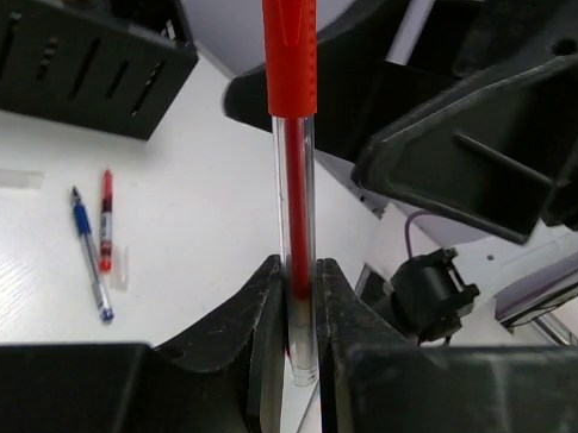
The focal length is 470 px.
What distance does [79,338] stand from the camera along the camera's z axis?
1.220ft

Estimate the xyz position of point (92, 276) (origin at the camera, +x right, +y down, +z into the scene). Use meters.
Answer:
(-0.167, 0.051, 0.407)

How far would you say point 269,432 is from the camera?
0.099 metres

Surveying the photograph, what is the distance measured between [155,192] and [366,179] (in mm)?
420

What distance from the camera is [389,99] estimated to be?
208mm

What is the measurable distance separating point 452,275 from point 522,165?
356 millimetres

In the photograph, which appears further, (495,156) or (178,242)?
(178,242)

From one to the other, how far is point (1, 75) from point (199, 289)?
259 mm

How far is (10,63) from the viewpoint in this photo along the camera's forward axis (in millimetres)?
415

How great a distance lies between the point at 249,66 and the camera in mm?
786

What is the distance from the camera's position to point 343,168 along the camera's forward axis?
80.1 centimetres

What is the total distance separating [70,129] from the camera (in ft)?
1.600

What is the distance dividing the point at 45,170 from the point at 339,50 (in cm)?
35.4

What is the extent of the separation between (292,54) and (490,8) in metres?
0.132

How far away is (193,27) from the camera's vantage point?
0.791 metres

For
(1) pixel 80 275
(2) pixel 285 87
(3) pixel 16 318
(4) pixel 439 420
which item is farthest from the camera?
(1) pixel 80 275

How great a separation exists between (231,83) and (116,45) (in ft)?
1.050

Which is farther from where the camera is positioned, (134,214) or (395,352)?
(134,214)

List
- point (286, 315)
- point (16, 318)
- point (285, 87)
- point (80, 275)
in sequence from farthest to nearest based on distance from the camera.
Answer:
point (80, 275) → point (16, 318) → point (286, 315) → point (285, 87)

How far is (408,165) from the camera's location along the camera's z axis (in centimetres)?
12.5

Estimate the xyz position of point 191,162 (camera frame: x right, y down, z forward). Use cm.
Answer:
(-11.6, -6.5, 56.7)

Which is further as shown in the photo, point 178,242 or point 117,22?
point 178,242

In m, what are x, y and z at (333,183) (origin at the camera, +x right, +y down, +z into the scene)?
(0.070, -0.052, 0.735)
